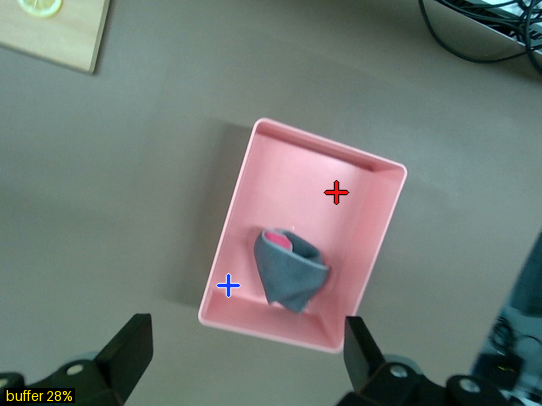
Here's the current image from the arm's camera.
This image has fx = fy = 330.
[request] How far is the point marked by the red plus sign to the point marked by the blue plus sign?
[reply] roughly 0.259 metres
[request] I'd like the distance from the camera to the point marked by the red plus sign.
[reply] Approximately 0.588 metres.
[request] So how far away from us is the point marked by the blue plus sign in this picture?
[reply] Depth: 0.598 metres.
